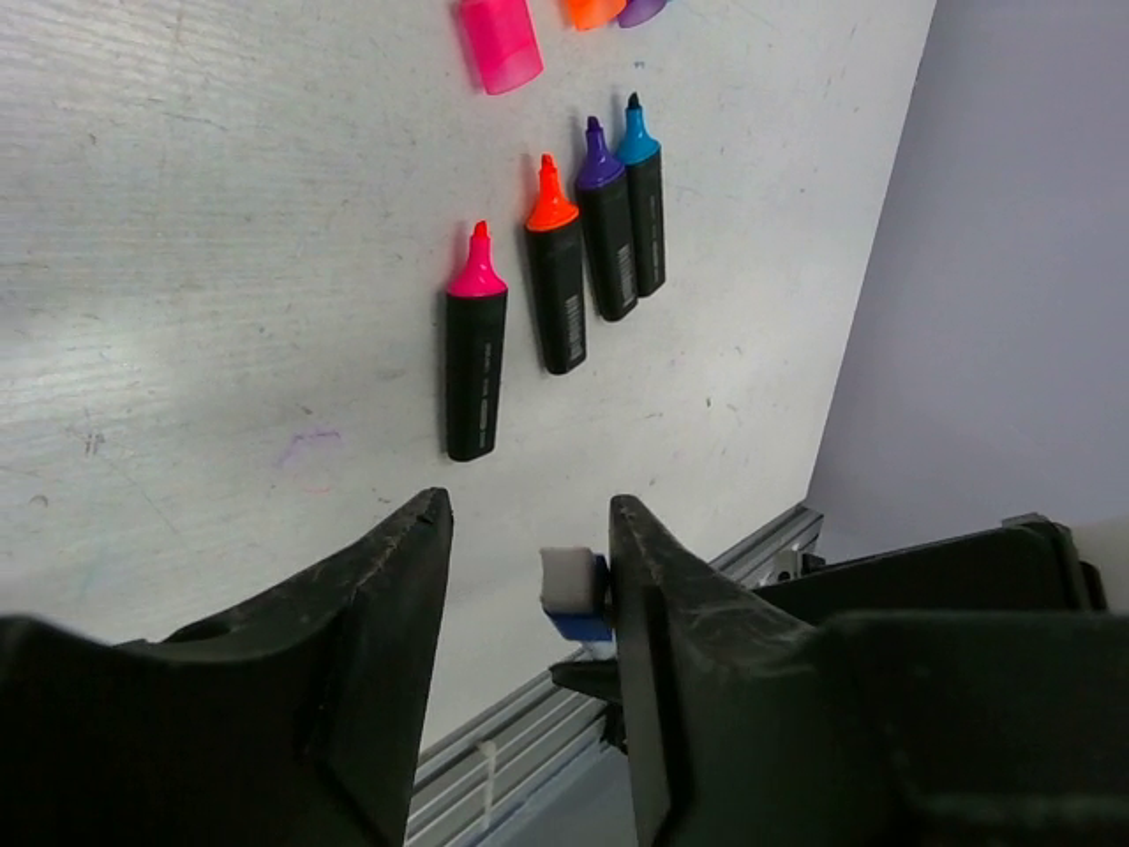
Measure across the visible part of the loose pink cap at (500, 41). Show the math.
Real span: about 2.4 cm
Opposite edges: (471, 51), (533, 31)
Span in pixels = sqrt((533 - 471)^2 + (51 - 31)^2) = 65 px
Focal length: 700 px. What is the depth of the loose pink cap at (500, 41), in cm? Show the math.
Depth = focal length * real span / span in pixels = 700 * 2.4 / 65 = 25.8 cm
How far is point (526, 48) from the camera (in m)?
0.245
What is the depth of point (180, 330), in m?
0.201
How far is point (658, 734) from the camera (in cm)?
6.8
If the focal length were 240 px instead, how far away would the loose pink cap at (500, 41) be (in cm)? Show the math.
Depth = focal length * real span / span in pixels = 240 * 2.4 / 65 = 8.9 cm
